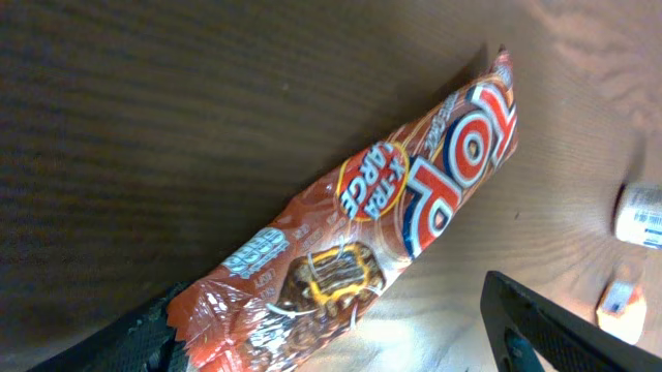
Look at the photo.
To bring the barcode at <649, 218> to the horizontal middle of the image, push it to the left.
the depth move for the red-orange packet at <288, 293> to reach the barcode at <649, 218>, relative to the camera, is farther
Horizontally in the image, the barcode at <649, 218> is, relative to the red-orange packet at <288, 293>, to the right.
